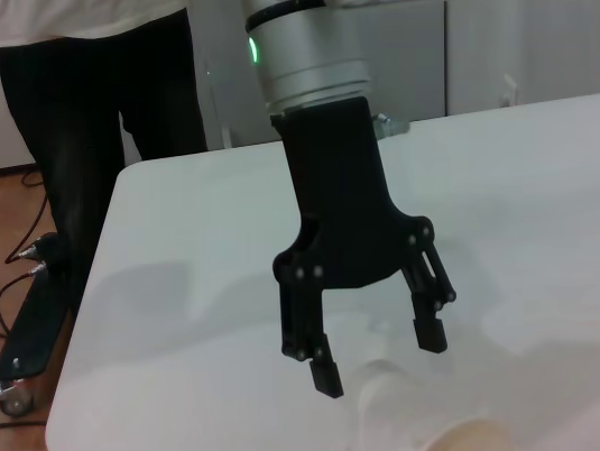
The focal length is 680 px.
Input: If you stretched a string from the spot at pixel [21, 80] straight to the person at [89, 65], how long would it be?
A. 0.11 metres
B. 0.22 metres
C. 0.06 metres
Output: A
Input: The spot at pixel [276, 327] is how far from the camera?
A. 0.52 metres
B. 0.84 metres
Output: A
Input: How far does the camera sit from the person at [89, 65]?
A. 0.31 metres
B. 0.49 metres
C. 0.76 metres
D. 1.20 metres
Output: D
